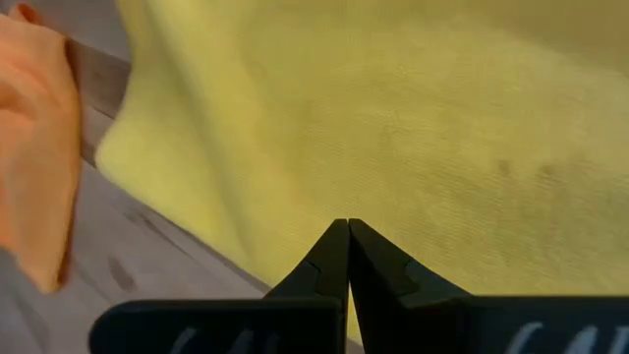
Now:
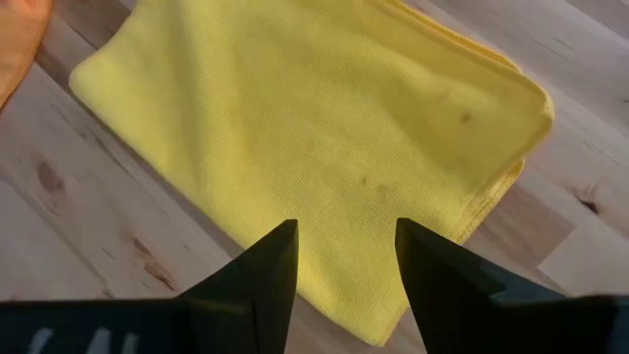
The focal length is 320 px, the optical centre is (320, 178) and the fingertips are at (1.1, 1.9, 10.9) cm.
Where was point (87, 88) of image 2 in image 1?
[113, 163]
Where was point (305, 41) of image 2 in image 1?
out of view
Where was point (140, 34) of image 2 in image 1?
[146, 89]
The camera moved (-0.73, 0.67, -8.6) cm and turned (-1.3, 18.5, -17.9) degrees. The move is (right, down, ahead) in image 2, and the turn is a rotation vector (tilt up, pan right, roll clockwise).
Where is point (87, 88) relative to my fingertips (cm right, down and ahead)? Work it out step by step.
Match in image 1: (113, 163)
Lens distortion: small
Without the rotation = (113, 163) rotated by (1.3, -18.5, 17.9) degrees = (-56, 45)
Shift in x = -56 - 87 = -143 px
Pixels from centre = -56 - 320 = -376 px
Depth = (focal length * move right - pixels from centre * move ahead) / shift = (320 * (-0.73) - (-376) * (-8.6)) / (-143) = (-233.6 - 3233.6) / (-143) = -3467.2 / (-143) = 24.2 cm
Right of the camera ~ -17.8 cm
Down from the camera ~ -6.9 cm
From the fingertips = (right, down, depth) - fingertips = (-17.8, -6.9, 24.2) - (1.1, 1.9, 10.9) = (-18.9, -8.8, 13.3) cm
Is that point where the fingertips would close? no
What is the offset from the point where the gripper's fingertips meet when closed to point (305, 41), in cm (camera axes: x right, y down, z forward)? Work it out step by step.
Match in image 1: out of view, so can't triangulate
Depth ~ 22.5 cm
Right of the camera = (x - centre x) * depth / focal length = (305 - 320) * 22.5 / 320 = -1.1 cm
Down from the camera = (y - centre y) * depth / focal length = (41 - 178) * 22.5 / 320 = -9.6 cm
From the fingertips = (right, down, depth) - fingertips = (-1.1, -9.6, 22.5) - (1.1, 1.9, 10.9) = (-2.2, -11.5, 11.6) cm
Is that point where the fingertips would close? no
